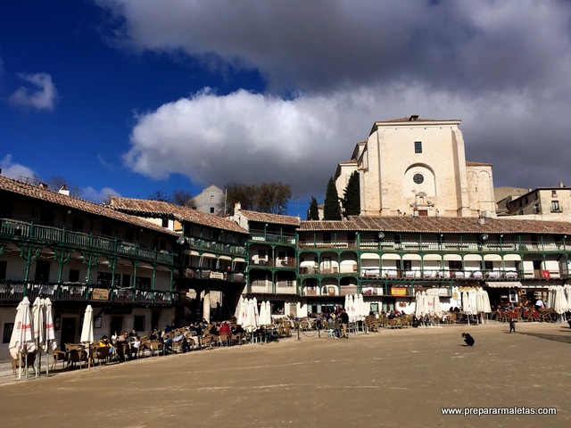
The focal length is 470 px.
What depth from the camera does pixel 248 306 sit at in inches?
1019

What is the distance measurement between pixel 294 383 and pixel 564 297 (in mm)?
26951

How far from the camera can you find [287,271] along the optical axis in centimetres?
4753

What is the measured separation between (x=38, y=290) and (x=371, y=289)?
30901mm

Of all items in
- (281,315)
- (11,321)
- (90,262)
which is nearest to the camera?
(11,321)

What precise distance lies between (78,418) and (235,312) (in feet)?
114

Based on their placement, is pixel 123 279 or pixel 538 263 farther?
pixel 538 263

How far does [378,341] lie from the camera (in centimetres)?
2408

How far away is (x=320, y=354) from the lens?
1978cm

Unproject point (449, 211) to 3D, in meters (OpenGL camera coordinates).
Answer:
(22.86, 0.31, -66.19)

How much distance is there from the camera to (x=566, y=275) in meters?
46.7

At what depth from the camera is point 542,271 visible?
155ft

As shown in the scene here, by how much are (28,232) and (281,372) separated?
1557 cm

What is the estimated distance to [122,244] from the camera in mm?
30016

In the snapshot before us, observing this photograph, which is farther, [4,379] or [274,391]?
[4,379]

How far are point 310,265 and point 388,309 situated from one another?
28.7 feet

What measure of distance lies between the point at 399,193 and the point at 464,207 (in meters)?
8.78

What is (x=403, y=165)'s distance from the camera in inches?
2633

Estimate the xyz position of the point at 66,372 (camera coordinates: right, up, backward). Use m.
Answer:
(-8.34, -6.03, -18.05)

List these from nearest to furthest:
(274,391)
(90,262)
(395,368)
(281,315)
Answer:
(274,391), (395,368), (90,262), (281,315)

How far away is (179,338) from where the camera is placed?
23266 millimetres

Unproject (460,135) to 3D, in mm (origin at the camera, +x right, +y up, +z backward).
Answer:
(24453, 10889, -66125)

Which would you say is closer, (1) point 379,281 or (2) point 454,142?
(1) point 379,281
